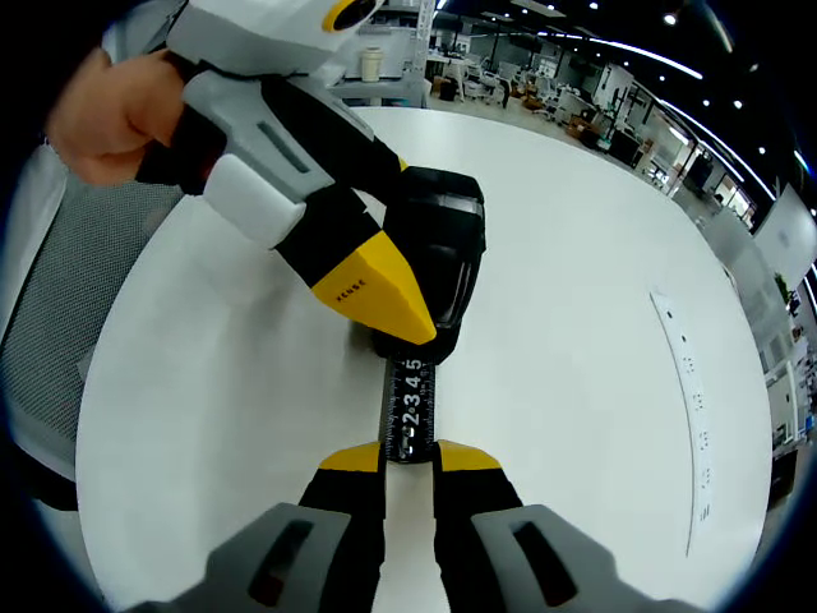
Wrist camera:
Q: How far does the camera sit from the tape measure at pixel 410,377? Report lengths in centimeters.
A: Somewhere near 12.8 cm.
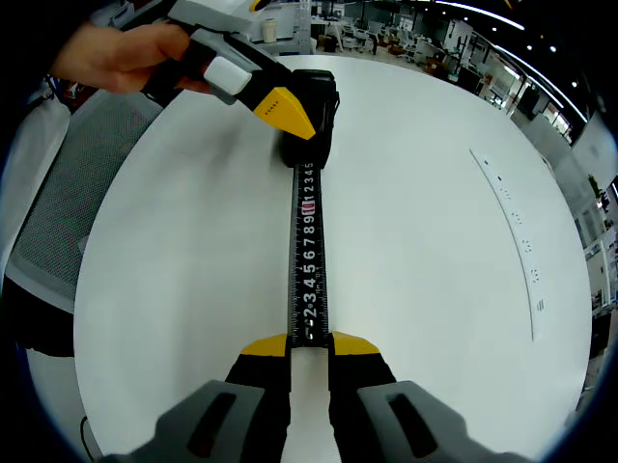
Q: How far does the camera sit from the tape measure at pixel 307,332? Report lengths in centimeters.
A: Somewhere near 11.3 cm.
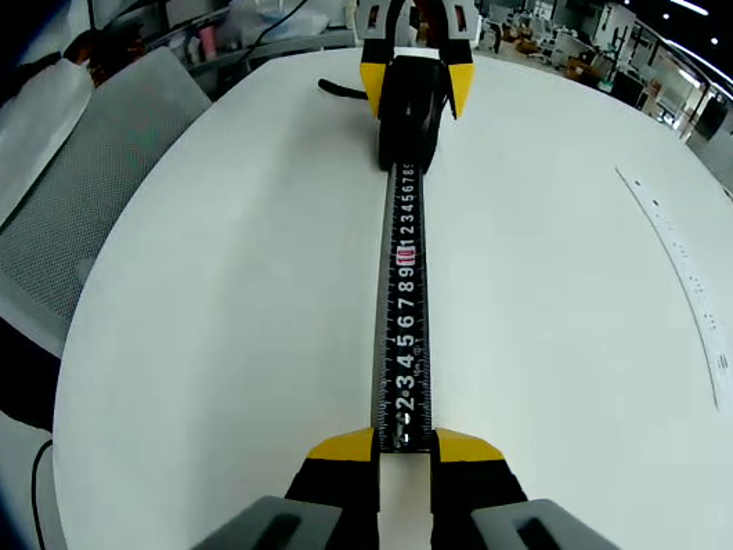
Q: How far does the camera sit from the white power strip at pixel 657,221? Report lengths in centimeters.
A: Somewhere near 23.7 cm.
